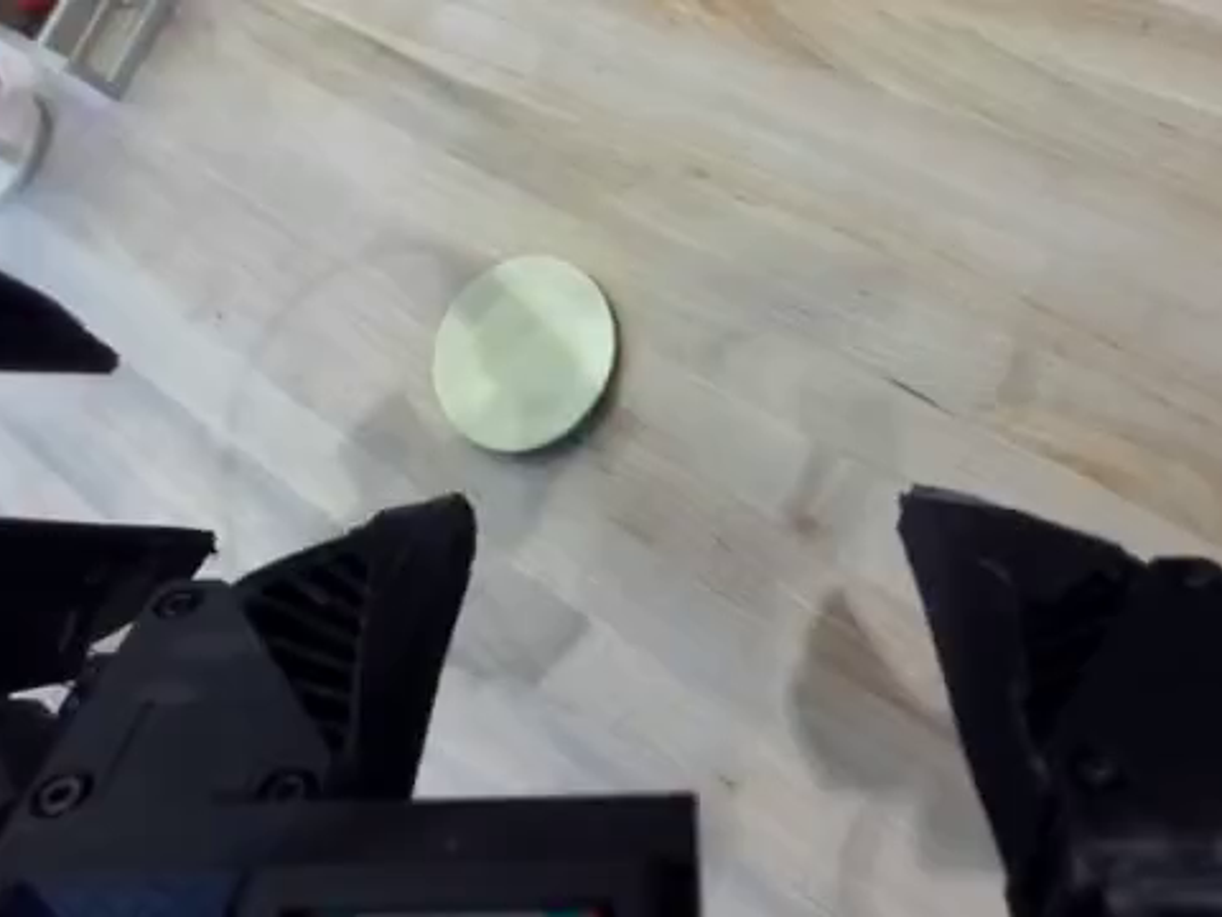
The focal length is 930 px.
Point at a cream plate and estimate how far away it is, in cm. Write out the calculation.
Location: (523, 352)
Edge pixels: (481, 446), (572, 263)
Apparent size = √((572 - 481)² + (446 - 263)²) = 204 px
Real size ≈ 11.6 cm
Distance from the camera = focal length · real size / apparent size = 930 · 11.6 / 204 = 52.9 cm
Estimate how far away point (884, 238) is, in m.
0.482
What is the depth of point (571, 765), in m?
0.479
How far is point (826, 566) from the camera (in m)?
0.457
